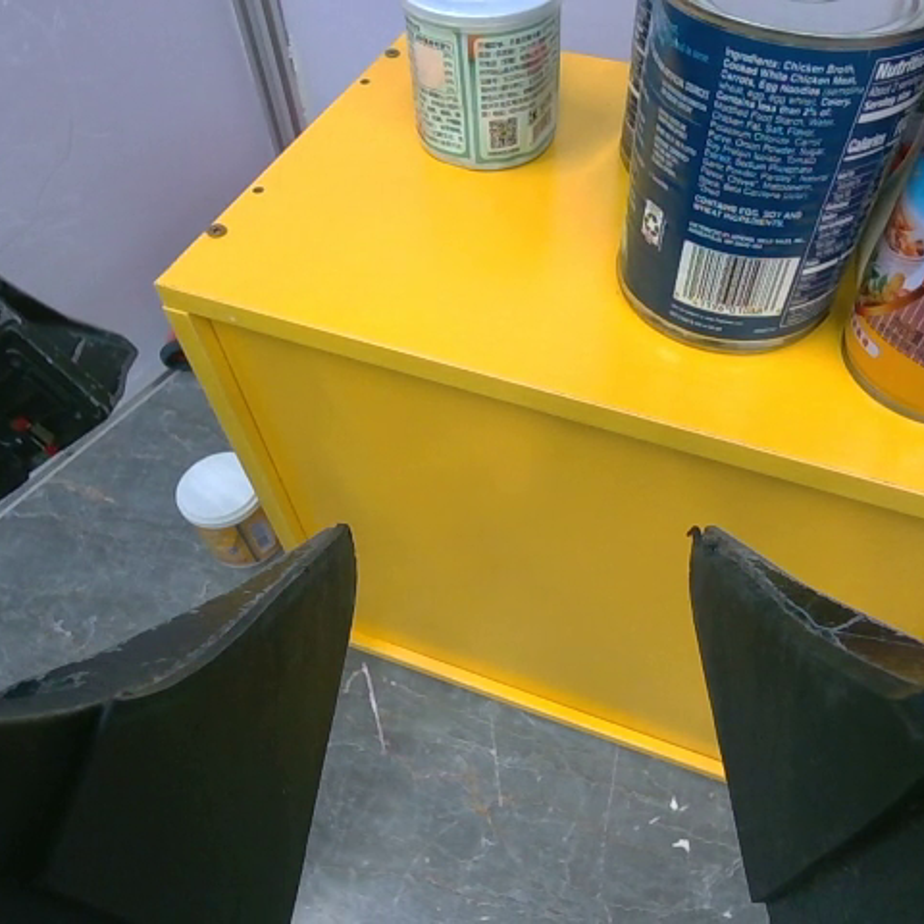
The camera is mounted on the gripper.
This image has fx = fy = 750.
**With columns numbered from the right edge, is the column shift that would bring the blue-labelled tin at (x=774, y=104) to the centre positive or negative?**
positive

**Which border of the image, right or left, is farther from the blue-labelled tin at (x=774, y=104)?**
left

